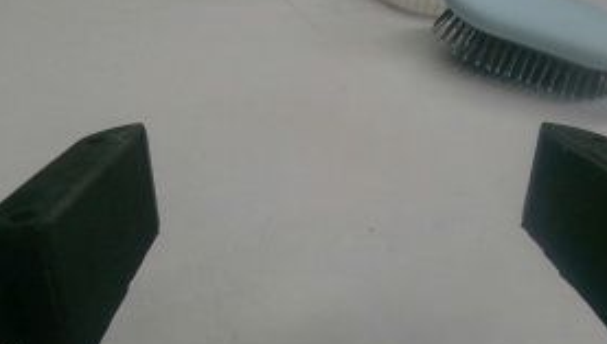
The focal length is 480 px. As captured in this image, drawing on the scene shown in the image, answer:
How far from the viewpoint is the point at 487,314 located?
157mm

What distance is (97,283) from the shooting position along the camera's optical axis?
3.20 inches

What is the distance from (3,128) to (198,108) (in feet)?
0.275

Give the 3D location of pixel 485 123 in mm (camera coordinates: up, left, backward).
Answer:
(25, -95, -246)

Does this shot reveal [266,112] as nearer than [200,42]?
Yes

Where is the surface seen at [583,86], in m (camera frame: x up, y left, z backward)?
(0.050, -0.165, -0.274)

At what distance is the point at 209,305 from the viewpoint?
152 mm

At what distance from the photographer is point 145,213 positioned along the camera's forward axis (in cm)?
10.0

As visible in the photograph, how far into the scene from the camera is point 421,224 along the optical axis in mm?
187

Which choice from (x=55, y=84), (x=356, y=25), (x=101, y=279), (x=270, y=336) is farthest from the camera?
(x=356, y=25)

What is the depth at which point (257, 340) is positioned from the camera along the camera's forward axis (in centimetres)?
14.4

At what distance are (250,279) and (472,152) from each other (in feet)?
0.416

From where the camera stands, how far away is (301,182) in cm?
20.0

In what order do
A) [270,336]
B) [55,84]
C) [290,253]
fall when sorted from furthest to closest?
[55,84] → [290,253] → [270,336]

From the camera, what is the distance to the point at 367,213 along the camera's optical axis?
0.189m

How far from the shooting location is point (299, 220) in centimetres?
18.4

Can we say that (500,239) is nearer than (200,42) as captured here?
Yes

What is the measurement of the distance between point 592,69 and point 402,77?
11.0cm

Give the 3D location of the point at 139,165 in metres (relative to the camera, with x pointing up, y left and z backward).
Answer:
(0.001, 0.033, -0.097)

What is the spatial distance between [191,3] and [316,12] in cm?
8.6

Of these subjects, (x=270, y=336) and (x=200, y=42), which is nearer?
(x=270, y=336)

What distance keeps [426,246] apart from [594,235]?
0.103 metres
